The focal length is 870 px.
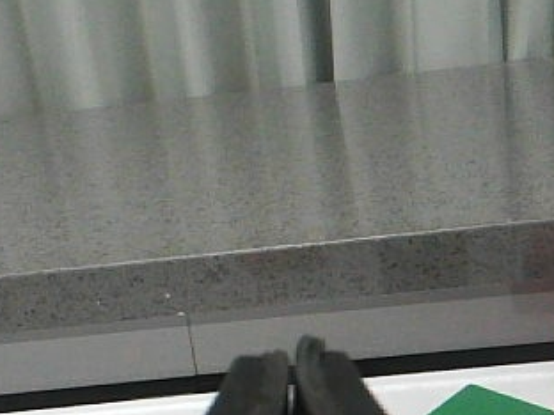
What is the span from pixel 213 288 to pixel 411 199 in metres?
0.151

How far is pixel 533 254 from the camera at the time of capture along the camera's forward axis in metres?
0.537

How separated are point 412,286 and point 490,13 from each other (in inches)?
25.99

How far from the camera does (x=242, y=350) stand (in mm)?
581

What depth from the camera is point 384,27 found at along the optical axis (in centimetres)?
114.7

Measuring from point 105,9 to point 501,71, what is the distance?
0.511 meters

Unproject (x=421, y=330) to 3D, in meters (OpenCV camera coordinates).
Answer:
(0.095, 0.081, 0.569)

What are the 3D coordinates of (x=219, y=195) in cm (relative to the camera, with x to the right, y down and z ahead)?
(-4.5, -0.9, 67.3)

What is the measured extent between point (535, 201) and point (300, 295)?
6.41 inches

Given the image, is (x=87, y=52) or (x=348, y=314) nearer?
(x=348, y=314)

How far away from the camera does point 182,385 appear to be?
59.2cm

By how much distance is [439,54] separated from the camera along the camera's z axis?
44.60 inches

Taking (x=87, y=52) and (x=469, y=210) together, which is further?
(x=87, y=52)

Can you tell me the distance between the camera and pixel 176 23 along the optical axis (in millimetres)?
1139

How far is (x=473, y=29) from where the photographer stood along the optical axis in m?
1.113

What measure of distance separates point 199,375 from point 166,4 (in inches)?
26.36

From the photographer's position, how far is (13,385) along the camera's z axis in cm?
59.3

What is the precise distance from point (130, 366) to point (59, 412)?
2.16 inches

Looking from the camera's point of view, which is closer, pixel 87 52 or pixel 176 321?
pixel 176 321

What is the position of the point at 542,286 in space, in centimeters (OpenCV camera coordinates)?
(16.6, 5.0, 54.5)

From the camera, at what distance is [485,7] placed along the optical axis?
1.103 meters
